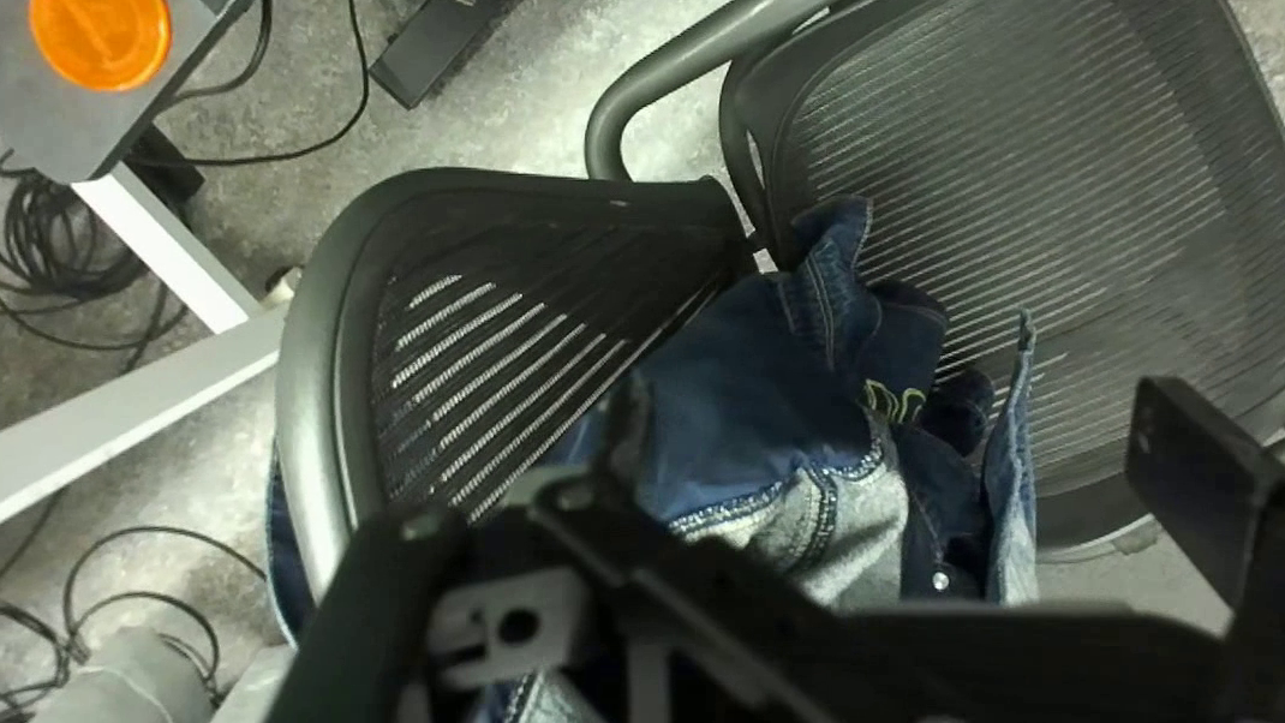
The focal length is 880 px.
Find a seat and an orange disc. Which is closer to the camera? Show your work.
Seat: at (1006, 84), depth ~ 77.6 cm
Orange disc: at (99, 16), depth ~ 44.7 cm
Comparison: 44.7 < 77.6
Closer: orange disc
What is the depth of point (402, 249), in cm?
32.9
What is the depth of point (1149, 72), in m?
0.773
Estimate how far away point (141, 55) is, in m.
0.451
